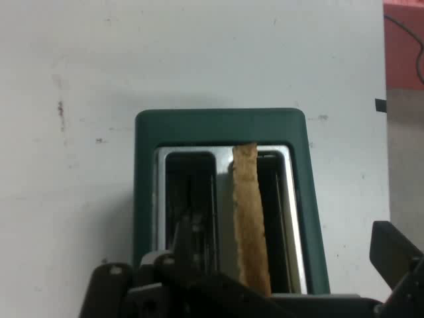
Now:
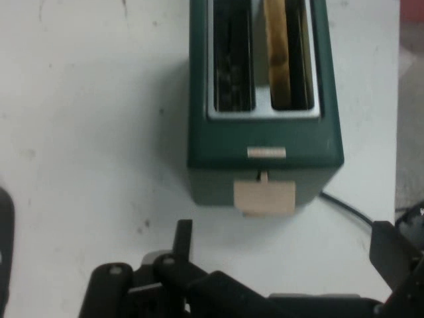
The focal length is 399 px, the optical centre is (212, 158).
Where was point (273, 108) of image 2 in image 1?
out of view
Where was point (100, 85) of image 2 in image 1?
[25, 224]
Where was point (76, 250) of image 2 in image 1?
out of view
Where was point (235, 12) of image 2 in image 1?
[195, 170]
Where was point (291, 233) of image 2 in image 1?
out of view
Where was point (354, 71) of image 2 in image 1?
[338, 204]
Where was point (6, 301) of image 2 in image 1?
out of view
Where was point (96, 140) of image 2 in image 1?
[15, 305]
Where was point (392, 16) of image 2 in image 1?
[378, 135]
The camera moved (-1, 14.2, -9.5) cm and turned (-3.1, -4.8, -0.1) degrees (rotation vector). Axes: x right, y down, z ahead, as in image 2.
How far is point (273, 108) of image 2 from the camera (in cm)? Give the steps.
Same point in image 1: out of view, so can't triangulate
Depth by eye: about 35.9 cm
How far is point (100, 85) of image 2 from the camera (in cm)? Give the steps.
Same point in image 1: (25, 224)
Lens distortion: small
Without the rotation = (25, 224) rotated by (3.1, 4.8, 0.1) degrees = (65, 200)
Disparity in y = 200 - 85 = 115 px
Pixels from centre = 200 - 158 = 42 px
Depth = (focal length * move down - pixels from centre * move ahead) / disparity = (399 * 14.2 - 42 * (-9.5)) / 115 = (5665.8 - (-399)) / 115 = 6064.8 / 115 = 52.7 cm
